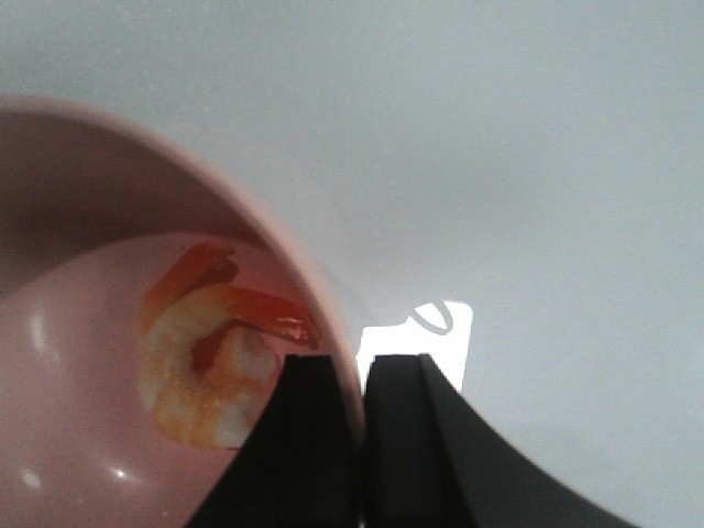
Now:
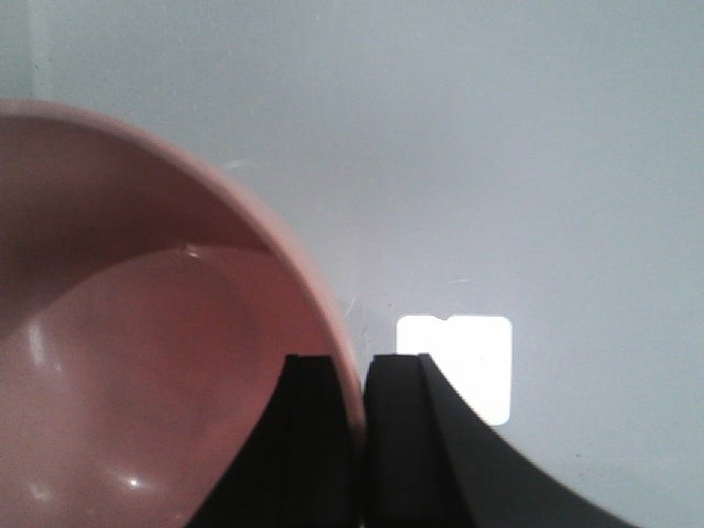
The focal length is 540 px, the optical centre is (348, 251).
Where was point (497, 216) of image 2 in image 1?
[472, 236]
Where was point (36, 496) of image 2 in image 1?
out of view
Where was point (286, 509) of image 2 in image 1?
on the gripper
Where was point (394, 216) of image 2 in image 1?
[340, 224]
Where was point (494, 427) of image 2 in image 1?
hidden
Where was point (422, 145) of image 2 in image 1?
[386, 136]
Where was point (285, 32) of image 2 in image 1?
out of view
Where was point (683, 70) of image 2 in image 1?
out of view
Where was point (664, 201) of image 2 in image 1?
[679, 238]
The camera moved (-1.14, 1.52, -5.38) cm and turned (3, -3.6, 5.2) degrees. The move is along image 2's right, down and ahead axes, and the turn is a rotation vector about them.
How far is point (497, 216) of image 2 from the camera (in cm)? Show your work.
Match in image 1: (472, 236)
Lens distortion: small
Corrected for the turn = (472, 236) rotated by (-3, 3.6, -5.2) degrees = (508, 251)
Parallax in y = 251 - 216 = 35 px
Pixels from centre = 251 - 251 = 0 px
Depth = (focal length * move down - pixels from centre * move ahead) / parallax = (540 * 1.52 - 0 * (-5.38)) / 35 = (820.8 - 0) / 35 = 820.8 / 35 = 23.5 cm
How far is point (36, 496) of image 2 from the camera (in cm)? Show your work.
Match in image 1: out of view, so can't triangulate
Depth: about 15.3 cm
